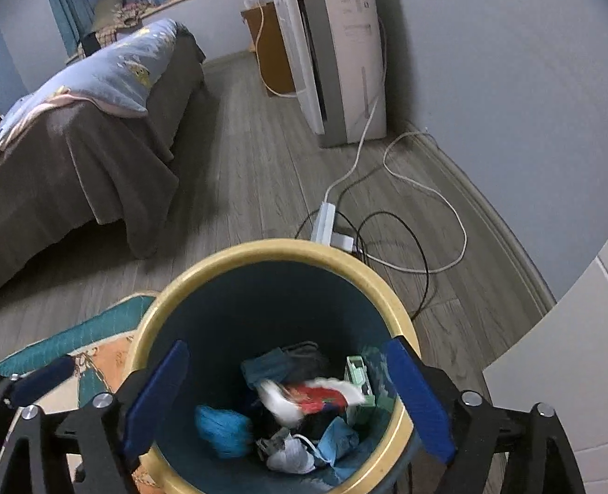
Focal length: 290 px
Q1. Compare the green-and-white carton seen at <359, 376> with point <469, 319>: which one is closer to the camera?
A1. Going with the green-and-white carton seen at <359, 376>.

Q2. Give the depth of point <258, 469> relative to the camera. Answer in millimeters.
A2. Somewhere near 281 millimeters.

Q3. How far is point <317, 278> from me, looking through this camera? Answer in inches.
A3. 11.2 inches.

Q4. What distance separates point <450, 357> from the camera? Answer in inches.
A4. About 16.4 inches.

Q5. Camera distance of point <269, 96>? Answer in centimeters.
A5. The depth is 133.0 centimeters.

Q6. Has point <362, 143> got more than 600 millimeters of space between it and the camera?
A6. Yes

